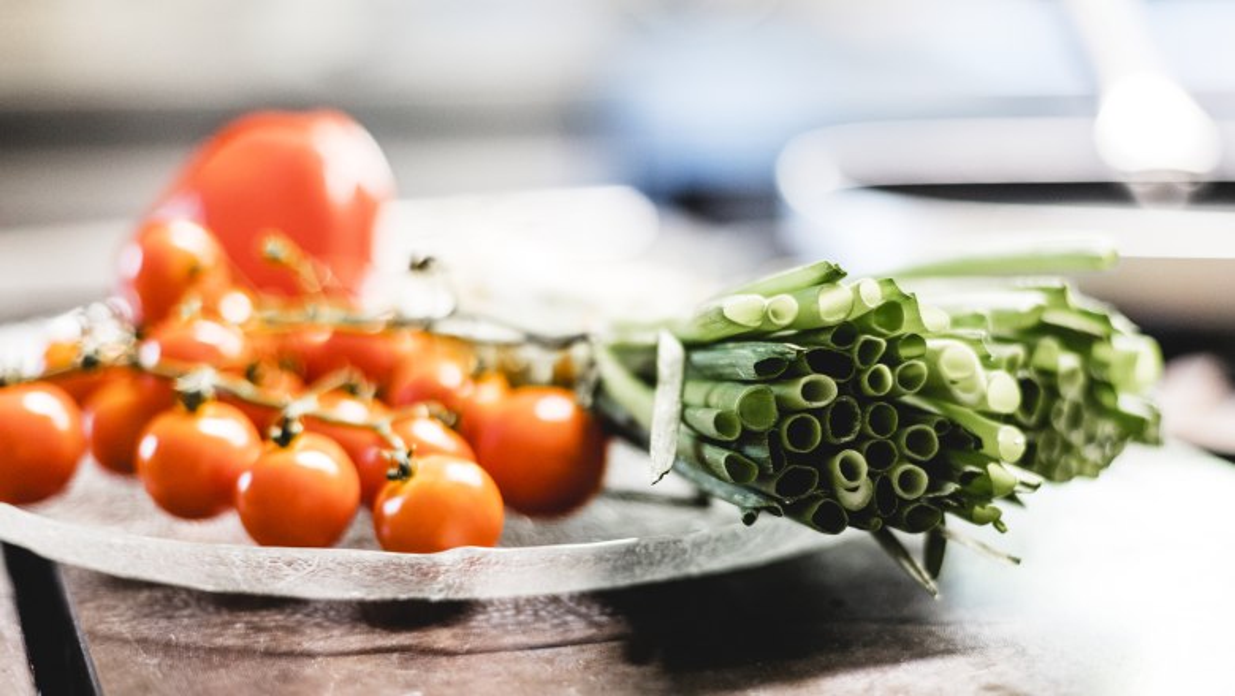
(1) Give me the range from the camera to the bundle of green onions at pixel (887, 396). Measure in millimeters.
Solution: I'd estimate 426mm.
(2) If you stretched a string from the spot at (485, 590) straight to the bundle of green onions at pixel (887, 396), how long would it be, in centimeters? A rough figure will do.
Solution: 10cm
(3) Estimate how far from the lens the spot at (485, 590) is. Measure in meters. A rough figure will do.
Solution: About 0.43m.
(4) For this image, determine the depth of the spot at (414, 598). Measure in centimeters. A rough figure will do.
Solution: Around 44cm.
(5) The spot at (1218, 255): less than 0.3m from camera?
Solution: No.
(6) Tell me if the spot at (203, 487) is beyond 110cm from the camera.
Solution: No.
